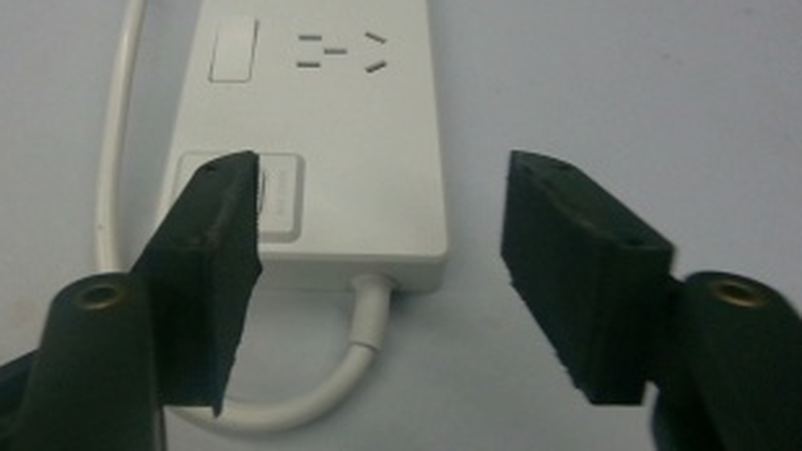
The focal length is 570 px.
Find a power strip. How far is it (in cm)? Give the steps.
Position in the image: (310, 71)
Opposite edges: (188, 71), (432, 71)
Size in the image = 432 - 188 = 244 px
Actual size ~ 8.4 cm
Distance = focal length * actual size / size in the image = 570 * 8.4 / 244 = 19.6 cm
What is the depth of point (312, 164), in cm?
17.3
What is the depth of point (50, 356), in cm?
6.0
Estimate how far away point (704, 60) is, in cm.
23.0
